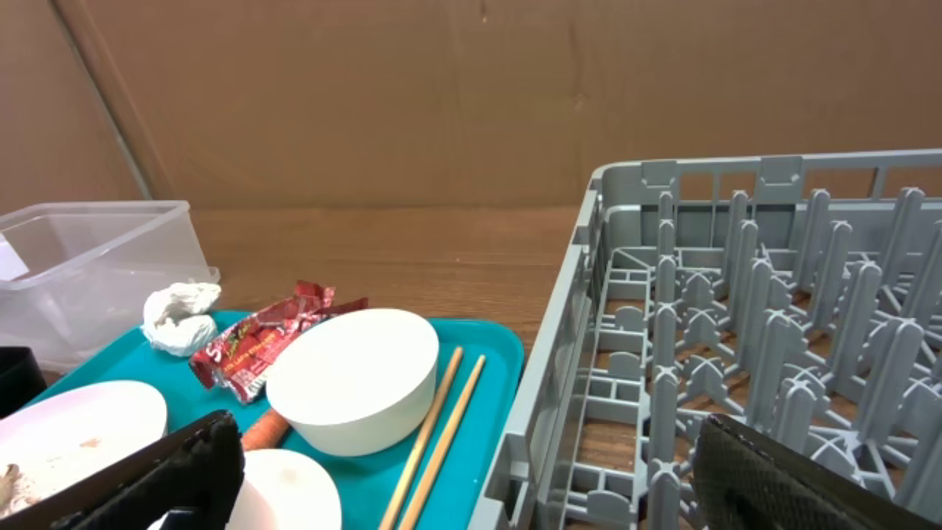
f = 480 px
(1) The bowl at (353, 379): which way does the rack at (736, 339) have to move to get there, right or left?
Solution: left
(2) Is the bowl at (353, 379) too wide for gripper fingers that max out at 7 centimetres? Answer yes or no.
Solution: yes
